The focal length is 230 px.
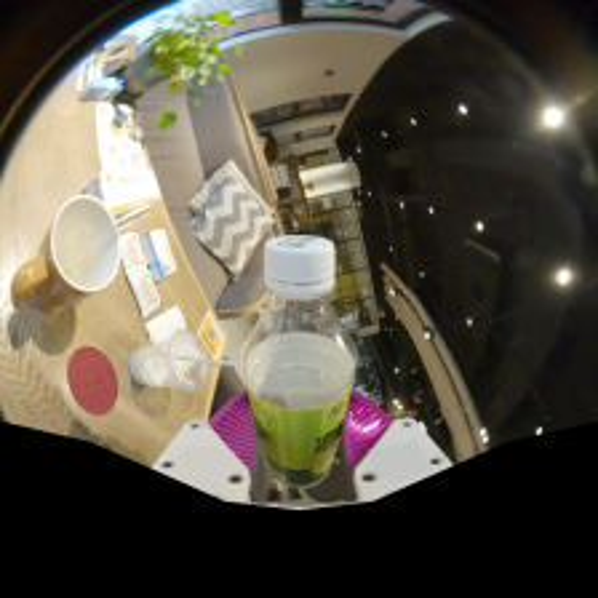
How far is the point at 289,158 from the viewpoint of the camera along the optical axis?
4.050 meters

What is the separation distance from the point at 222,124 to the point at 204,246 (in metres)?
0.785

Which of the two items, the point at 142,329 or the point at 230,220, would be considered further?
the point at 230,220

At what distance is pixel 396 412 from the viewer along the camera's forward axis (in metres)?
4.626

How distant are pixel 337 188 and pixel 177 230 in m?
4.657

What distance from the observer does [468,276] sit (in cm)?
268.3

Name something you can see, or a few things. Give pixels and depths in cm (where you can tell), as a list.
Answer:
- wooden table (108, 335): 24.1 cm
- white cap (303, 262)
- clear bottle (297, 375)
- red coaster (94, 383)

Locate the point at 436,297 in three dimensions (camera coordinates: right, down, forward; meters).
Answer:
(2.457, -0.001, 3.709)

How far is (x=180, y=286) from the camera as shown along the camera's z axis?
0.468m

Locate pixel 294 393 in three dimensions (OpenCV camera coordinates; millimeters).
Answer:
(-2, 38, 86)

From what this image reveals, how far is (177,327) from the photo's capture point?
1.398 ft

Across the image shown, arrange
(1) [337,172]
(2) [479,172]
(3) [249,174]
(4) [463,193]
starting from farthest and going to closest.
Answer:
(1) [337,172]
(4) [463,193]
(2) [479,172]
(3) [249,174]

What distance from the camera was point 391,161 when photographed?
12.308ft

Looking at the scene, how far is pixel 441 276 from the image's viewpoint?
339.2 cm

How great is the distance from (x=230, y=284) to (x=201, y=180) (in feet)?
2.040

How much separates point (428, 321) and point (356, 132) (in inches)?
172.74

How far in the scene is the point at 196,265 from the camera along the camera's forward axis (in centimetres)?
95.4

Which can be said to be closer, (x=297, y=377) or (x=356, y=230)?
(x=297, y=377)
